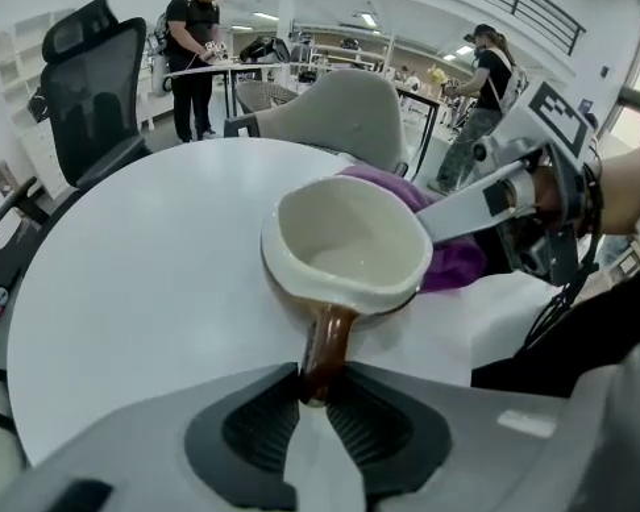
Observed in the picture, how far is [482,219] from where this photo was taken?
106 millimetres

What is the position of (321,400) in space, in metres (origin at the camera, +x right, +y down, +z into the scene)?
(0.002, 0.078, 0.092)

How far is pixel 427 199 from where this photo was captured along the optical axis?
142 mm

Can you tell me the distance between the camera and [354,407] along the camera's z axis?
0.259ft

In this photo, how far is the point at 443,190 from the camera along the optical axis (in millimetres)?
2037

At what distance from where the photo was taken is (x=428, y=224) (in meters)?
0.125

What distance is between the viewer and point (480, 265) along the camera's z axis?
0.138 metres

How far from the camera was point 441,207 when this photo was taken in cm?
11.9

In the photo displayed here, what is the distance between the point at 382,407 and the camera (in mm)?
64

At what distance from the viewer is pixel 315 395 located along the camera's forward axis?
91 mm
